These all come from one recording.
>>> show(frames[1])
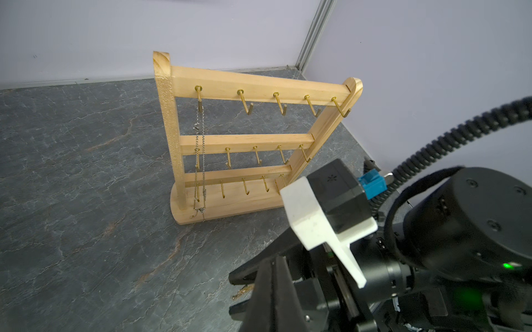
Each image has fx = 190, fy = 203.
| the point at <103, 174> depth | 36 centimeters |
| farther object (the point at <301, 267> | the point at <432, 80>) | the point at <432, 80> |
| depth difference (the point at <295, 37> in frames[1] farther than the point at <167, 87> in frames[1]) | 56 centimeters |
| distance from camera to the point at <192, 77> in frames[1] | 17 centimeters |
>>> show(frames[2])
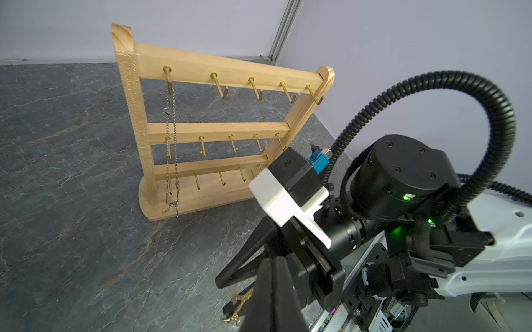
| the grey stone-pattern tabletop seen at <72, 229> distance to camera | 28 centimeters |
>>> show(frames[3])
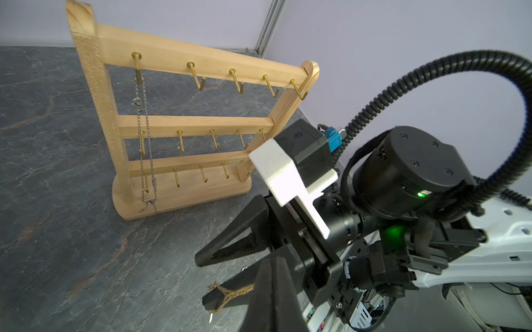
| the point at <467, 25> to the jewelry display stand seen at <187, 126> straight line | 63 centimeters |
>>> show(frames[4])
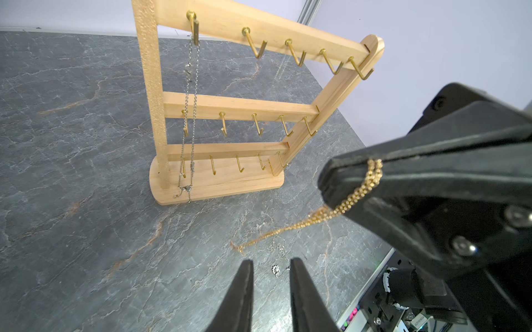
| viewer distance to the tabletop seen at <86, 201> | 27 centimeters |
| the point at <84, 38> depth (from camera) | 40 centimeters |
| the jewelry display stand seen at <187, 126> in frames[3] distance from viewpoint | 23 centimeters |
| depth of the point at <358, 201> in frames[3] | 16 centimeters |
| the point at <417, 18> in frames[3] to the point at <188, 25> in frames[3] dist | 63 centimeters |
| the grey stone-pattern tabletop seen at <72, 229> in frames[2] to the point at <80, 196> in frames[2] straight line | 5 centimeters |
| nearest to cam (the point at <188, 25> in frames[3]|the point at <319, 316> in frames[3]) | the point at <319, 316> in frames[3] |
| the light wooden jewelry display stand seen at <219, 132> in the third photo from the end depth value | 26 centimeters |
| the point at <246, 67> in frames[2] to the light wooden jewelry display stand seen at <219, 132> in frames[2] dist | 9 centimeters |
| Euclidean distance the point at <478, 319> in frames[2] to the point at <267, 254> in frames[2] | 72 centimeters |
